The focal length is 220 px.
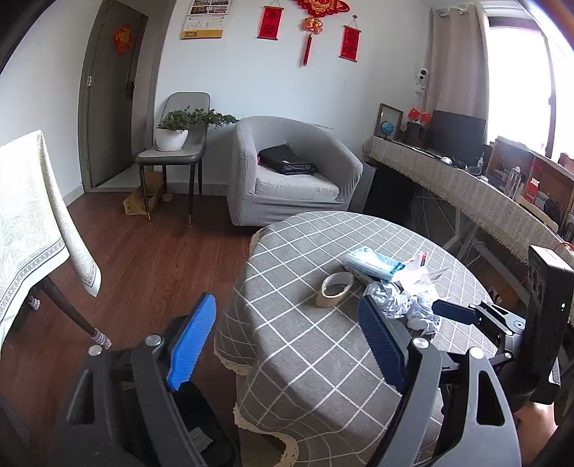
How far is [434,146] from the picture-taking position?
1.36 m

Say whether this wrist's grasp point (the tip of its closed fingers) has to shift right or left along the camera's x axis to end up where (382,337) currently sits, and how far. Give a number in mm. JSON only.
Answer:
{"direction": "right", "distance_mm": 43}

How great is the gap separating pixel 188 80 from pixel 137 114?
1317mm

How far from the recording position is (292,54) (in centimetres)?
119.4

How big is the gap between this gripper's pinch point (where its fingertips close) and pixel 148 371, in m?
0.09

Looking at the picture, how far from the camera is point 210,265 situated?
103.0cm

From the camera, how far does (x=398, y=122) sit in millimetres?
1524

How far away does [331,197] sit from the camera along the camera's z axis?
121.1 centimetres

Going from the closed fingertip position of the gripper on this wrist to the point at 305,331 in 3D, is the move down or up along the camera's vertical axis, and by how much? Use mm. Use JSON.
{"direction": "down", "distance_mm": 63}

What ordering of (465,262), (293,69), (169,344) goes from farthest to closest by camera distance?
(293,69), (465,262), (169,344)

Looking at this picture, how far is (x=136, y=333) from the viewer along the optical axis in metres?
0.63

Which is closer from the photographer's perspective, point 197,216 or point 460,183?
point 460,183

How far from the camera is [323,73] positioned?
4.268 feet

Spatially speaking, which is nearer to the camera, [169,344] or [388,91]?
[169,344]

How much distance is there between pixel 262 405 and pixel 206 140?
1628 millimetres

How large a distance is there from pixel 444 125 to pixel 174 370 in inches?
76.84

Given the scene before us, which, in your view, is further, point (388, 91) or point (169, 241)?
point (388, 91)

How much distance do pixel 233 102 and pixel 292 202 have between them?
0.92m

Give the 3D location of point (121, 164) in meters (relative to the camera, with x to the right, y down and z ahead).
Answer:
(-1.943, -0.870, 1.959)

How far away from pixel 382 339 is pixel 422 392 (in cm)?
3.6

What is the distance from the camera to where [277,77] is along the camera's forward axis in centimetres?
129.1

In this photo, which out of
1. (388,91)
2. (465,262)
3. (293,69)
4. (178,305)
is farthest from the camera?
(388,91)

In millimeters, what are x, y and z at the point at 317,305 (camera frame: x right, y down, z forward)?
(37, 79, 249)

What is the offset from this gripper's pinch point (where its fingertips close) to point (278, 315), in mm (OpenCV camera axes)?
(-7, 50, 99)

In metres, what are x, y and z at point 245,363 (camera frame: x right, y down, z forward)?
(-0.064, 0.202, 0.313)

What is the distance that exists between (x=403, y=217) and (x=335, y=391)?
6.180 ft

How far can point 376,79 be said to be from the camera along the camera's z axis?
133.4 centimetres
